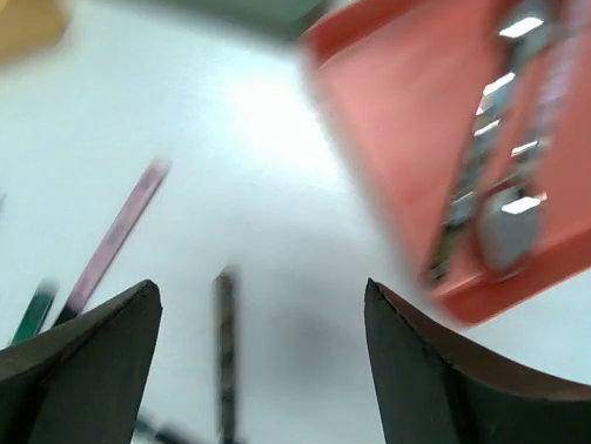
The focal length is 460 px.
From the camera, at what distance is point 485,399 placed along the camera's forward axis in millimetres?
63

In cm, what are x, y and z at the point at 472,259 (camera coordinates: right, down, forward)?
(11.3, 2.4, 29.6)

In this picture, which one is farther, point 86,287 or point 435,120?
point 86,287

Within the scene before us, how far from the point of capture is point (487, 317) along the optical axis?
0.258 metres

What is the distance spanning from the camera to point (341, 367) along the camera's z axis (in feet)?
1.028

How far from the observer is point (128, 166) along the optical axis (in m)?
0.315

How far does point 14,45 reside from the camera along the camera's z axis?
1.025 feet

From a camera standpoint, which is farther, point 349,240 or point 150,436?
point 150,436

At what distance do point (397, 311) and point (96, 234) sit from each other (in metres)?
0.265

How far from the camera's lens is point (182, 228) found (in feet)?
1.033

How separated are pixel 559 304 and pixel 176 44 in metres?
0.303

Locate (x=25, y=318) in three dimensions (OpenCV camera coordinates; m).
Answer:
(-0.199, 0.071, 0.327)

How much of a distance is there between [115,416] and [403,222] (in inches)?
9.00

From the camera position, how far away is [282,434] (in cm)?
32.0

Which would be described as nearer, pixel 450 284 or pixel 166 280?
pixel 450 284

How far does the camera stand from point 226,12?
0.990 ft

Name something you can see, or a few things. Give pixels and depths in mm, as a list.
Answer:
- red-orange tray (375, 105): 297 mm
- spoon (509, 215): 282 mm

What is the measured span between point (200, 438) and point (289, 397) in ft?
0.243
